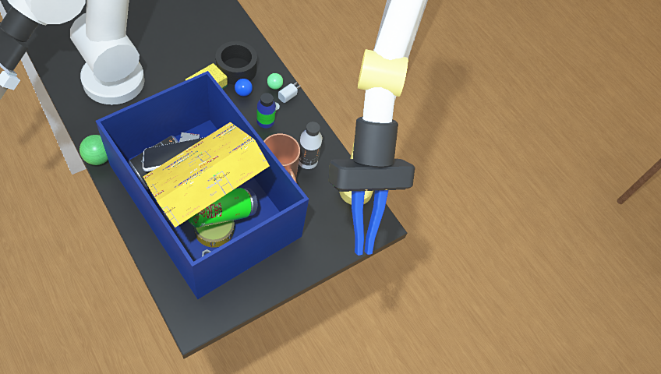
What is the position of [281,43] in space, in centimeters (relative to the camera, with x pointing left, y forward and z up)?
(22.6, 290.0, 66.7)

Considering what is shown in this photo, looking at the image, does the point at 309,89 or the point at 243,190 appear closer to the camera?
the point at 243,190

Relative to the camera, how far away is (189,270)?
3.888 ft

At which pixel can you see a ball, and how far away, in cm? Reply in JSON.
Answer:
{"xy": [274, 81], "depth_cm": 154.3}

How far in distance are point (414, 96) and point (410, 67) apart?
17.1 centimetres

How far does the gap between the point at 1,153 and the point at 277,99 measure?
144.2 centimetres

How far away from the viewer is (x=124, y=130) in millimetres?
1330

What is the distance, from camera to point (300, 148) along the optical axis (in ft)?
4.65

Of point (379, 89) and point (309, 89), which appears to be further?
point (309, 89)

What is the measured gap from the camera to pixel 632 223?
2.63 meters

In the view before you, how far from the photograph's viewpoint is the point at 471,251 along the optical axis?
246.8cm

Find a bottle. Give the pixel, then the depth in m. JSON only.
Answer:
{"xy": [310, 146], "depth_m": 1.386}

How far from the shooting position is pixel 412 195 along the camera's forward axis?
8.415 ft

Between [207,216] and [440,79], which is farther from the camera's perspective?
[440,79]

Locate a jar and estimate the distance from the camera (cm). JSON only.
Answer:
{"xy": [227, 208], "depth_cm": 127.0}

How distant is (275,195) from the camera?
1368 millimetres

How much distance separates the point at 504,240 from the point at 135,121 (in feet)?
5.46

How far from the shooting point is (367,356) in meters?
2.20

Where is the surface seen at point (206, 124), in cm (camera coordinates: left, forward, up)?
(29.5, 149.2, 15.0)

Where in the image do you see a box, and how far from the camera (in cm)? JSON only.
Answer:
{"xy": [205, 172], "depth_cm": 111.6}

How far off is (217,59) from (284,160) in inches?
12.50
